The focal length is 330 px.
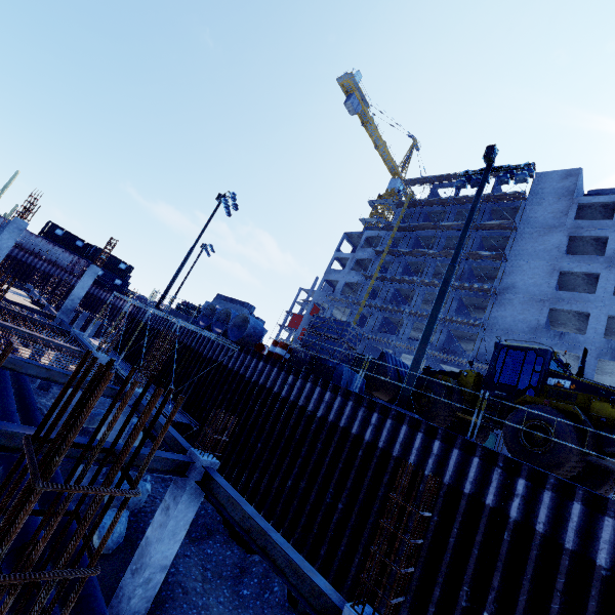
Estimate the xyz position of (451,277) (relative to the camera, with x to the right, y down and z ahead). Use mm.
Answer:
(5291, -1118, 12172)

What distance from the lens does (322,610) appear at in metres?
5.28

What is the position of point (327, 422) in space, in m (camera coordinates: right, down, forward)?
(0.68, 3.99, 11.47)

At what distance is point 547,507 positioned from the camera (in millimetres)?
7412

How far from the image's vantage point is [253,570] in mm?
10101

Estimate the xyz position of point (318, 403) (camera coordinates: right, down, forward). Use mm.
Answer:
(382, 3530, 12185)

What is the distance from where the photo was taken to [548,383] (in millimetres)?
11222

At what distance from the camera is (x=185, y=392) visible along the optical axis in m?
17.1

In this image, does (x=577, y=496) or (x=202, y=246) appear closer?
(x=577, y=496)

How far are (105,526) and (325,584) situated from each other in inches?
298

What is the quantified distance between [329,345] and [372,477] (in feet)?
16.6

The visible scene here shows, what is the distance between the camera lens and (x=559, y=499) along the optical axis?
294 inches

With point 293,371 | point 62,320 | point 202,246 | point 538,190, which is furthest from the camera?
point 202,246

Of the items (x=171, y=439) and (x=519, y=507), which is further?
(x=171, y=439)

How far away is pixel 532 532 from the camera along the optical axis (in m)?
7.40

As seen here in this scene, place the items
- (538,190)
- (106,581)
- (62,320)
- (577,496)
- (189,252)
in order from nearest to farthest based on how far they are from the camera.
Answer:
1. (577,496)
2. (106,581)
3. (62,320)
4. (189,252)
5. (538,190)

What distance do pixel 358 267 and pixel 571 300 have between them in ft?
91.0

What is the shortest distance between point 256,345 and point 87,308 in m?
38.5

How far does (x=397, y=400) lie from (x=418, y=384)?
302 cm

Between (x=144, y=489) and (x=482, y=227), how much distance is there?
3986cm

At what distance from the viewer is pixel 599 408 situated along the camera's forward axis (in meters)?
9.66

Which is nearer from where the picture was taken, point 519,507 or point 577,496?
point 577,496

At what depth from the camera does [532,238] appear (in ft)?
114
